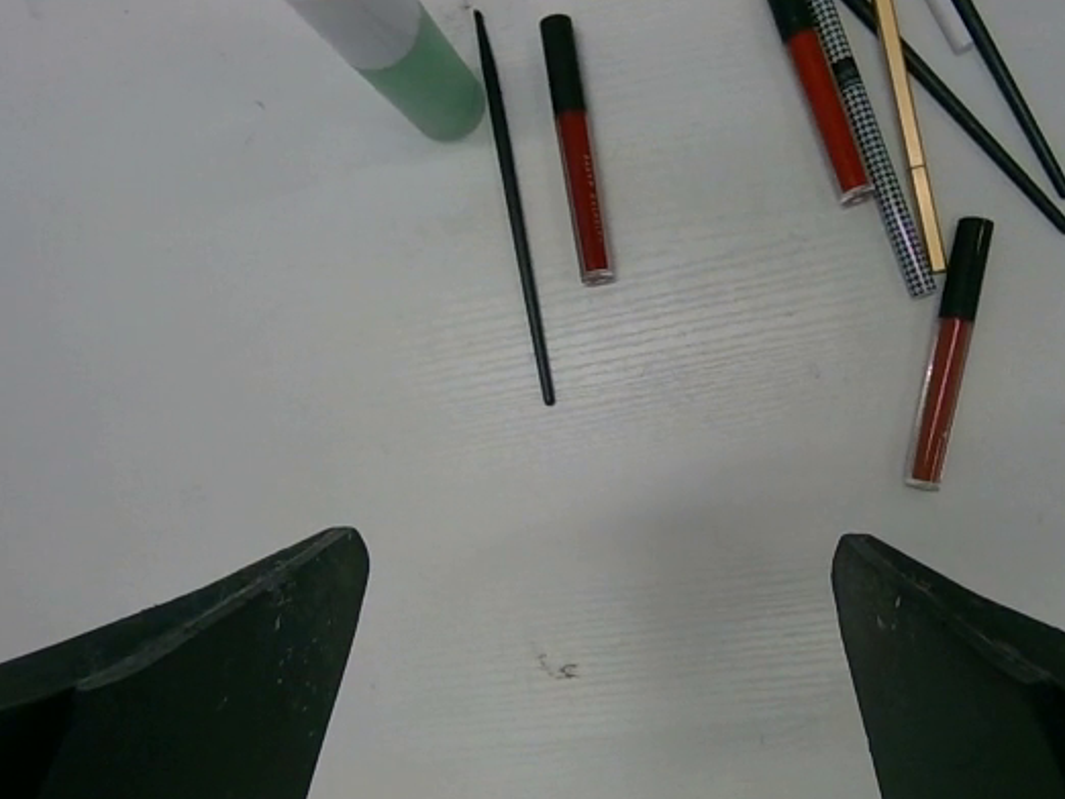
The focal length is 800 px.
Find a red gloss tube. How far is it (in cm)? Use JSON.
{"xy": [558, 29], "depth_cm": 30.5}
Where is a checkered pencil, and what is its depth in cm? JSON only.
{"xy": [896, 219], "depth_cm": 29.9}
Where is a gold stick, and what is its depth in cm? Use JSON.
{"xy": [888, 25], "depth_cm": 29.3}
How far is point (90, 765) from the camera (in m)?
0.075
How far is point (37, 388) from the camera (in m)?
0.347
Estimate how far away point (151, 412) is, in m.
0.342
